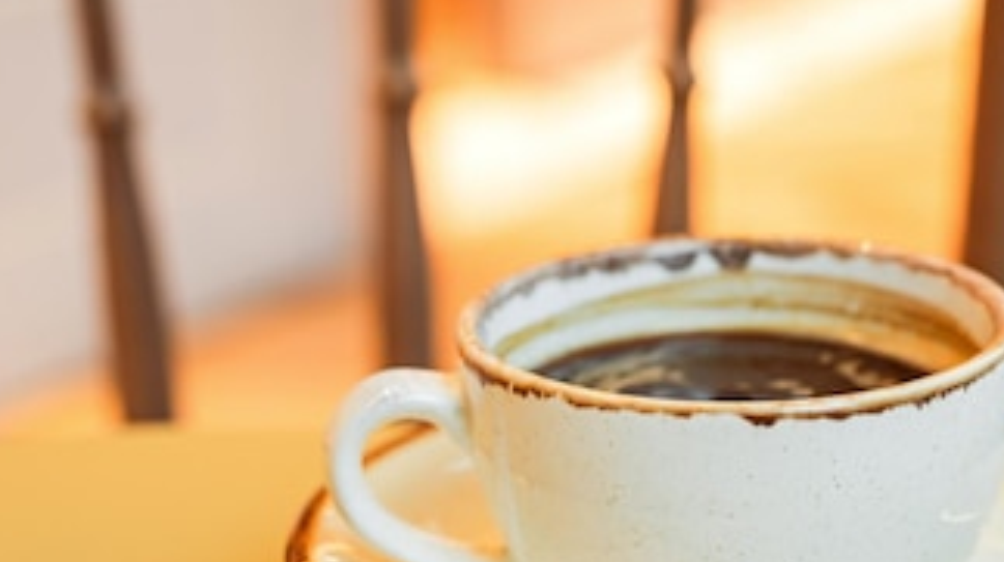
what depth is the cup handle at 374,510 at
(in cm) approx. 66.1 cm
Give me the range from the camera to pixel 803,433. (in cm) approx. 62.3 cm
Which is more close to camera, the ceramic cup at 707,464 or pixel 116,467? the ceramic cup at 707,464
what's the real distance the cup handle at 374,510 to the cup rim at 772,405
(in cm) approx. 8.3 cm
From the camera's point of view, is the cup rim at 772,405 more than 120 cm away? no
